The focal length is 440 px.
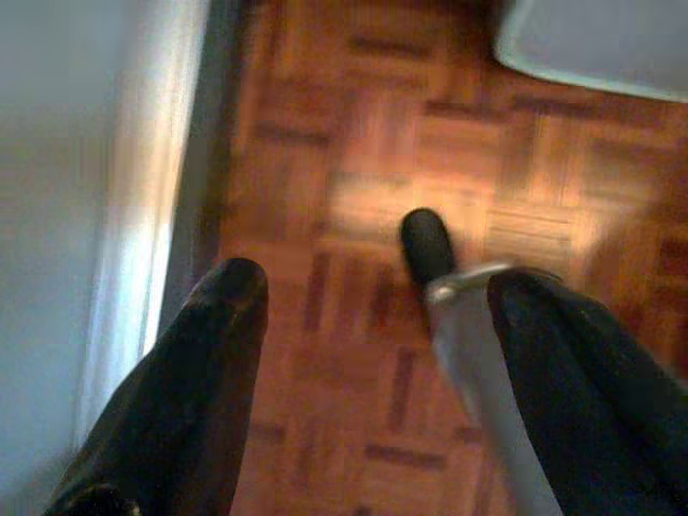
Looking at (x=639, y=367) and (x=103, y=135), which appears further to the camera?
(x=103, y=135)

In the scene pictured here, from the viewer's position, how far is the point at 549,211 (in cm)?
63.7

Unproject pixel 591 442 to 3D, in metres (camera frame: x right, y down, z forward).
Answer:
(0.036, 0.027, 0.064)

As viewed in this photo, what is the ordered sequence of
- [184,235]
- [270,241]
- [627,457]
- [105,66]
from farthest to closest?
[270,241] > [184,235] > [105,66] > [627,457]

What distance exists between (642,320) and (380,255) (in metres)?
0.394

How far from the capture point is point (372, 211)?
2.145 feet

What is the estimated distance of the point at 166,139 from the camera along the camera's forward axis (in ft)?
1.727

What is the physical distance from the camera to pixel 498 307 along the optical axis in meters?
0.099

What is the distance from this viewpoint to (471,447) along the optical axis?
66.4cm

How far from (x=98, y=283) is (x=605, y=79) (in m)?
0.724

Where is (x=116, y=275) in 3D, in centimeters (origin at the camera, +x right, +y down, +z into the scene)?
(-27.3, 2.2, 51.7)

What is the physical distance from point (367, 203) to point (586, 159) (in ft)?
1.056

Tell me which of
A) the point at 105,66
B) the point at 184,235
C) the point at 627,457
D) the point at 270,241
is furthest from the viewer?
the point at 270,241

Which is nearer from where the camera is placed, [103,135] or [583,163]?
[103,135]

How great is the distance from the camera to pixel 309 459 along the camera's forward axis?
27.02 inches

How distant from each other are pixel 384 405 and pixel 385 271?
8.17 inches

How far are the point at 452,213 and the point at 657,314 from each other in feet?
1.089

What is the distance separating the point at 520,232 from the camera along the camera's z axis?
25.19 inches

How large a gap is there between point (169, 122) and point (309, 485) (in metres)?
0.567

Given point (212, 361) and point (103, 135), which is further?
point (103, 135)

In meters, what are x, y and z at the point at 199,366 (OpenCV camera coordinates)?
(-0.022, 0.016, 0.064)

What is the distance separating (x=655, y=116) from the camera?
621 millimetres

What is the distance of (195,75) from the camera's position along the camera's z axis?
53.6cm
